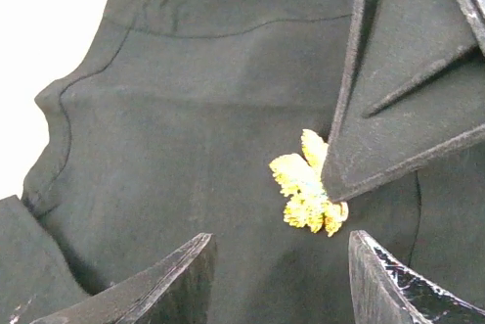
**Question:** Side offset from my fingertips to the brooch near [306, 194] in inches?
**Answer:** Right by 0.3 in.

**Question:** How much further along its pointing direction must the tool tip go to reach the level of the brooch near [306, 194] in inches?
**Answer:** 1.3 in.

